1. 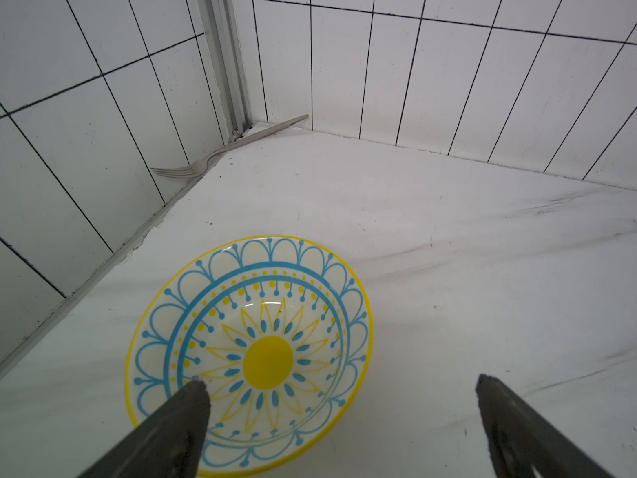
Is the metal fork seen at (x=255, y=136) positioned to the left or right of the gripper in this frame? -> Left
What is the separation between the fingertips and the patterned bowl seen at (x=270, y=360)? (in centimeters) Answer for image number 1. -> About 9.7 cm
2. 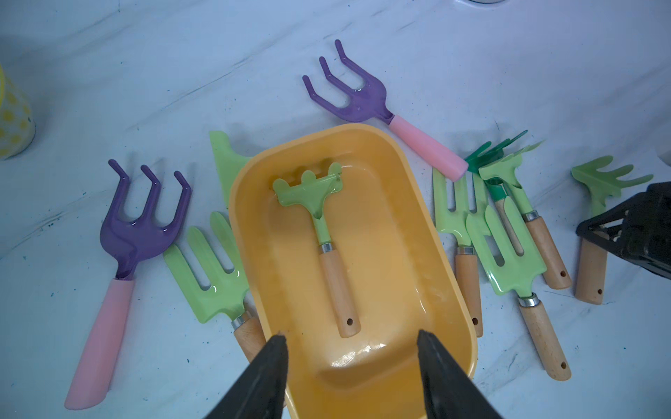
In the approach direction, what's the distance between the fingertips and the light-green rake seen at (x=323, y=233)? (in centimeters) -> About 14.8 cm
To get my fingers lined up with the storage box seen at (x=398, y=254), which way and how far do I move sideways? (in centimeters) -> Right by 6.2 cm
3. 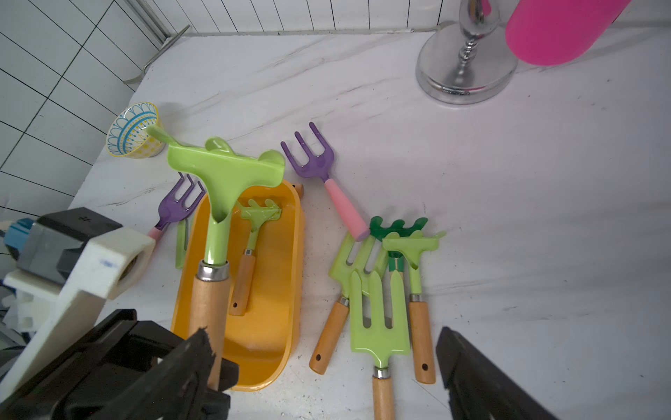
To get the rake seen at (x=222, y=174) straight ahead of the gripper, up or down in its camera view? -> Up
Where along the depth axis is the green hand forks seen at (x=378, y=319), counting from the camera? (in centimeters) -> About 28.9 cm
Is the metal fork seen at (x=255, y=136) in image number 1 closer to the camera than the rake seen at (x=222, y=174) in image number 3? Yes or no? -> No
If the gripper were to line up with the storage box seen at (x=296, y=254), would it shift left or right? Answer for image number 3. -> Left
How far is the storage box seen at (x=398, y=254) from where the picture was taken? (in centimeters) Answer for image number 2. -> About 26.2 cm
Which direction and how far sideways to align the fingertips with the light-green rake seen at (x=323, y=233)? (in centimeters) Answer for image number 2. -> Left by 2.1 cm
